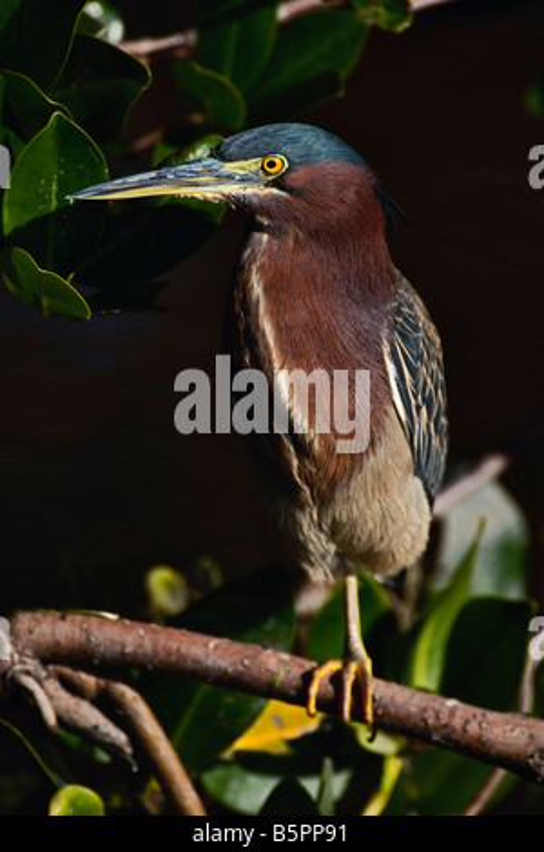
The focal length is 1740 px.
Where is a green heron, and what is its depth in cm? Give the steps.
Pixel: (330, 330)
Opposite edges: (271, 129), (369, 722)
Span in pixels = √((369 − 271)² + (722 − 129)²) = 601 px
True span ≈ 23.5 cm
Depth = focal length × true span ÷ span in pixels = 1740 × 23.5 ÷ 601 = 68.0 cm
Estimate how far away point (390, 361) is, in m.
0.696
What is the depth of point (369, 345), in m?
0.686
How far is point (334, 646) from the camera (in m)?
0.749
